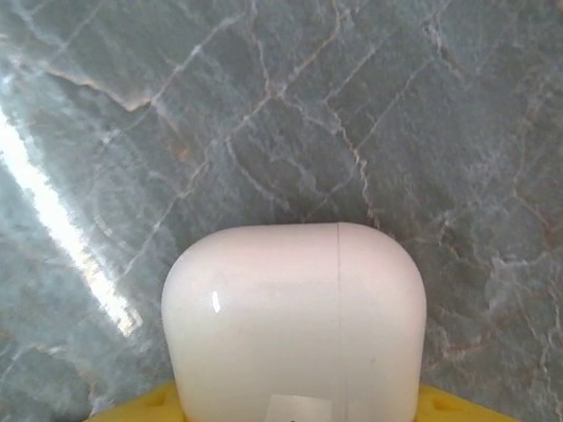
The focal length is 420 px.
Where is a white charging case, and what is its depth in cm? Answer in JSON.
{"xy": [295, 323], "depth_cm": 6.1}
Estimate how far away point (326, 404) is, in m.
0.064
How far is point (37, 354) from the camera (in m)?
0.093
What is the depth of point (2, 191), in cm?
8.0
